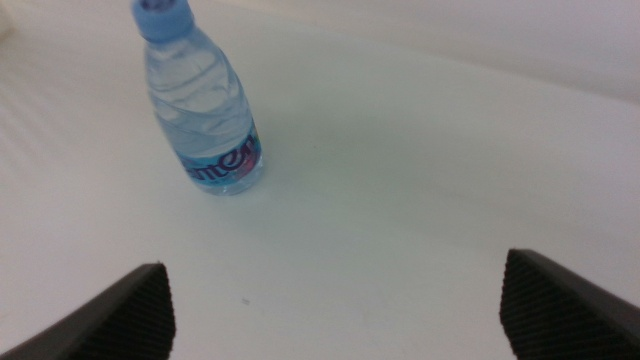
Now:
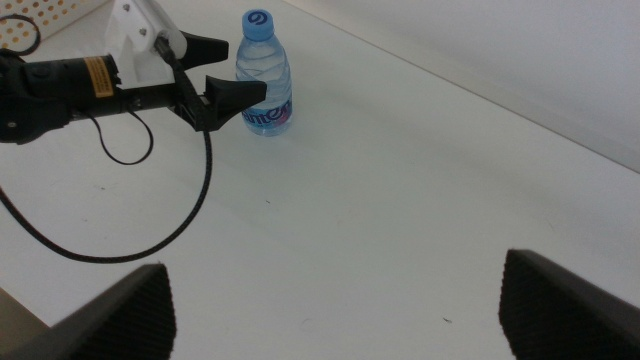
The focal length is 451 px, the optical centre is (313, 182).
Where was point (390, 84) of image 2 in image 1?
[395, 84]
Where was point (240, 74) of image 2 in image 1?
[161, 109]
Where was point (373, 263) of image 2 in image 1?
out of view
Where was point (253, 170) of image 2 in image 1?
[216, 253]
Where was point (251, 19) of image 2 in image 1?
[148, 6]
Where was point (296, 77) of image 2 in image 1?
[260, 101]
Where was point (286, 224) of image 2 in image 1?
[282, 336]
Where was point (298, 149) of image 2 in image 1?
[281, 204]
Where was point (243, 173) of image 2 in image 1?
[201, 261]
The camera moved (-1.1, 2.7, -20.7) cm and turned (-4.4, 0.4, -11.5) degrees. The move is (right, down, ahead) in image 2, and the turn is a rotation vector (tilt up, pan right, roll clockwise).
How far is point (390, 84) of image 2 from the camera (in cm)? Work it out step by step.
In image 1: (395, 84)
Lens distortion: small
Corrected for the turn = (395, 84) rotated by (4.4, -0.4, 11.5) degrees = (415, 66)
Parallax in x = 415 − 390 = 25 px
Pixels from centre = 415 − 313 = 102 px
Depth = (focal length × move right − pixels from centre × move ahead) / parallax = (451 × (-1.1) − 102 × (-20.7)) / 25 = (-496.1 − (-2111.4)) / 25 = 1615.3 / 25 = 64.6 cm
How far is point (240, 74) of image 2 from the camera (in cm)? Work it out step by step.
In image 1: (161, 109)
Lens distortion: small
Corrected for the turn = (161, 109) rotated by (4.4, -0.4, 11.5) degrees = (176, 43)
Parallax in x = 176 − 240 = -64 px
Pixels from centre = 176 − 313 = -137 px
Depth = (focal length × move right − pixels from centre × move ahead) / parallax = (451 × (-1.1) − (-137) × (-20.7)) / (-64) = (-496.1 − 2835.9) / (-64) = -3332 / (-64) = 52.1 cm
